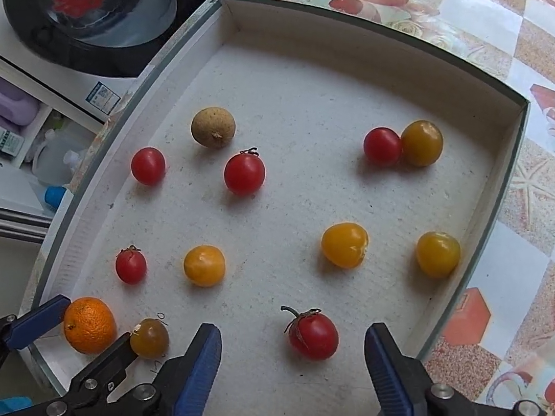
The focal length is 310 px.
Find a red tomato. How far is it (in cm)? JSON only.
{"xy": [244, 173], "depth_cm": 15.3}
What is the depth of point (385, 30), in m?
0.14
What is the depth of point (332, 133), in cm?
16.6
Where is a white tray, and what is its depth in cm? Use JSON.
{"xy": [306, 79], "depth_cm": 17.4}
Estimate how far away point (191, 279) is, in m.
0.16
